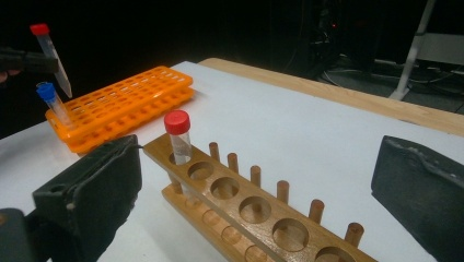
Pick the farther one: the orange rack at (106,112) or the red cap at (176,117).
The orange rack.
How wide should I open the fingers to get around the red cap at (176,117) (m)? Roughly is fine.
0.02 m.
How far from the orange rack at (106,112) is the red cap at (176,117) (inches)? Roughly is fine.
10 in.
